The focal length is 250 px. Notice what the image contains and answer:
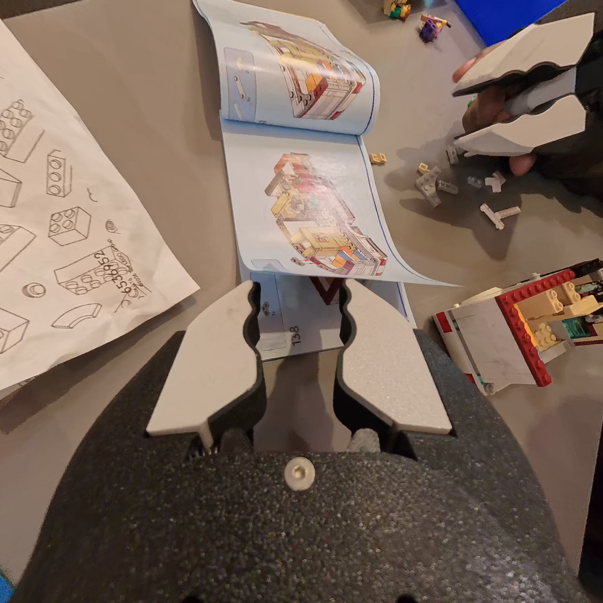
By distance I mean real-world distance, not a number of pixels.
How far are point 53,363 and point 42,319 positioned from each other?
0.068 feet

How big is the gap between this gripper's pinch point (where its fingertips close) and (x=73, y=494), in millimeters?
115

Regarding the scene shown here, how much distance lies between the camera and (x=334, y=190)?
212mm

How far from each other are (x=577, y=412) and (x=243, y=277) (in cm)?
31.7

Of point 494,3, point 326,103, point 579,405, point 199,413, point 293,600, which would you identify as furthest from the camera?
point 494,3

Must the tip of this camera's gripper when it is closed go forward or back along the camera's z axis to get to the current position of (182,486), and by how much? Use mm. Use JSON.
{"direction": "back", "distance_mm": 96}

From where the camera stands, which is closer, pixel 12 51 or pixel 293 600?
pixel 293 600

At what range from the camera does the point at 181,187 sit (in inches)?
7.02

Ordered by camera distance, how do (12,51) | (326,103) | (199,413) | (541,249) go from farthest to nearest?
(541,249) > (326,103) > (12,51) > (199,413)

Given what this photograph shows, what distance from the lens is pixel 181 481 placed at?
0.05 metres

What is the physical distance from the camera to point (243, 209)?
184 mm

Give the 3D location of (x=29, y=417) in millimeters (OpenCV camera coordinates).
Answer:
(-133, 57, 123)

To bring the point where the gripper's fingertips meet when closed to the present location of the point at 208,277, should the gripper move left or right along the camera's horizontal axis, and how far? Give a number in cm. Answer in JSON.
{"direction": "left", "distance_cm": 6.1}

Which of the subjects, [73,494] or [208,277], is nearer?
[73,494]

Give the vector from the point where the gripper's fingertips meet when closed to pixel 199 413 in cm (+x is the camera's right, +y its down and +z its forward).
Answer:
(-2.6, 3.8, -7.9)

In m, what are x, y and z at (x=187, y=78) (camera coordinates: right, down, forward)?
(-0.092, -0.181, 0.205)

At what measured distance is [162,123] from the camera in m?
0.19

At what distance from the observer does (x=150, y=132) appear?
18.3 centimetres

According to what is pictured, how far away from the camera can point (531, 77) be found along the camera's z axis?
7.33 inches

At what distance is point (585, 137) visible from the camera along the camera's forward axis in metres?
0.19

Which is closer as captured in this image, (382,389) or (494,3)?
(382,389)

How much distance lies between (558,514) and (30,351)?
1.155 feet

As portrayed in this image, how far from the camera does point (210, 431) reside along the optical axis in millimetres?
63

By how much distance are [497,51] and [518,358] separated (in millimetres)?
203

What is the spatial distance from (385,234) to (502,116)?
16.0 centimetres

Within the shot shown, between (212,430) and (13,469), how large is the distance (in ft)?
0.43

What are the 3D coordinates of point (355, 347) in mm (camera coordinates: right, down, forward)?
(18, 15, 84)
